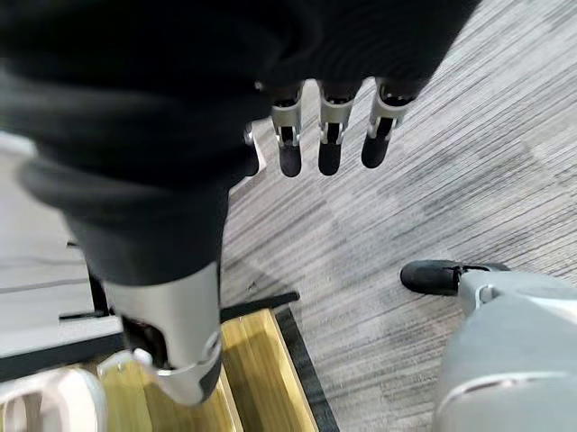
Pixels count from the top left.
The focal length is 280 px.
From where the camera stands, is the spot at pixel (270, 379) or the spot at pixel (433, 281) closer?
a. the spot at pixel (270, 379)
b. the spot at pixel (433, 281)
Answer: b
Which is more close to camera, the spot at pixel (497, 301) or the spot at pixel (75, 381)?
a. the spot at pixel (75, 381)
b. the spot at pixel (497, 301)
Answer: b
100 centimetres — is the spot at pixel (506, 184) closer than that to the camera?
a. Yes
b. No
Answer: a
Do you think the spot at pixel (517, 209) or the spot at pixel (531, 377) is closer to the camera?
a. the spot at pixel (531, 377)
b. the spot at pixel (517, 209)
Answer: a
I need the actual distance from the spot at pixel (433, 281) to the spot at pixel (517, 209), not the on-screen one.
a. 19.2 centimetres
b. 10.3 centimetres
Answer: a
